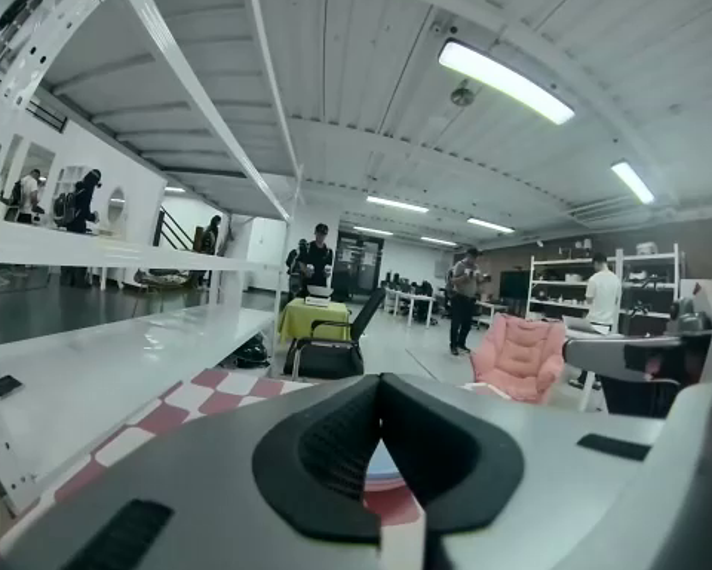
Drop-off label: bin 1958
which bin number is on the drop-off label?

The drop-off label says bin 1958.

In the actual world, the surface at <221, 113> is how far from the surface at <414, 174> (m)? Round it. Tell me briefly.

Around 3.1 metres.

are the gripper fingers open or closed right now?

The fingertips look closed, meeting at the far end.

how far is it the surface at <245, 349> to the spot at <386, 463>
Measure in m. Round it. Answer in a sentence.

It's about 1.8 metres.

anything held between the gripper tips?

nothing visible at the tips

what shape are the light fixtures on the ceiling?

They're long, narrow rectangular strips.

